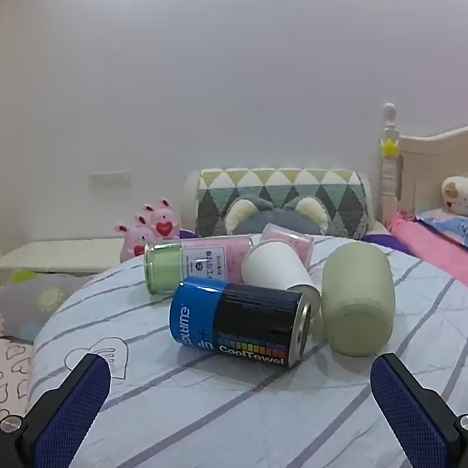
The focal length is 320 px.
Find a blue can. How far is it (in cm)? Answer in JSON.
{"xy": [260, 324], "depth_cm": 23.9}
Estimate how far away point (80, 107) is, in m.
1.300
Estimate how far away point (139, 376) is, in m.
0.242
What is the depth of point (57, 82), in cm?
125.3
